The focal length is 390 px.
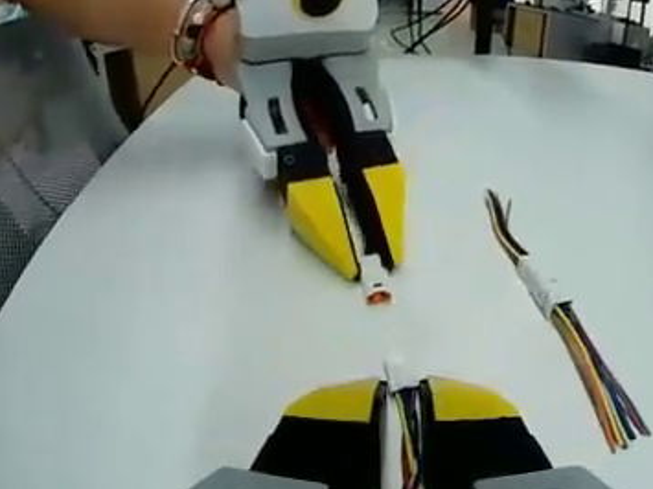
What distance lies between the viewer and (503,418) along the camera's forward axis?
0.08 meters

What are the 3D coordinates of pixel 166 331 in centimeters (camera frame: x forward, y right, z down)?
(15.6, -7.0, 3.8)

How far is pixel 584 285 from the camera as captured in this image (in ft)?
0.50

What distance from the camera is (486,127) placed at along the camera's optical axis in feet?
1.01

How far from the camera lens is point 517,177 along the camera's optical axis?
0.24 m

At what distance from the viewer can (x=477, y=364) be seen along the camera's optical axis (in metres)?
0.13

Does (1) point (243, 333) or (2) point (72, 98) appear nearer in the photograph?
(1) point (243, 333)

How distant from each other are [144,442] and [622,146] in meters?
0.40

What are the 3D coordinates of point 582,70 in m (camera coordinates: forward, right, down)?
(0.537, 0.451, -0.312)

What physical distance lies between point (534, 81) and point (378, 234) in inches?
17.24

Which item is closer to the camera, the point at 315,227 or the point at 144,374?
the point at 144,374

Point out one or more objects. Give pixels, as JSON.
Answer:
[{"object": "mating cable", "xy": [407, 453]}]

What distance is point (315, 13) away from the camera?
173mm

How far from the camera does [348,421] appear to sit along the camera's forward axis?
0.279 ft

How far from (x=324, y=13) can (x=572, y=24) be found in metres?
5.15

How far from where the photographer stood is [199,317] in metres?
0.16

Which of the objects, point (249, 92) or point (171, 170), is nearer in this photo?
point (249, 92)

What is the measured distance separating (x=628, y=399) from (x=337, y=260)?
133 mm
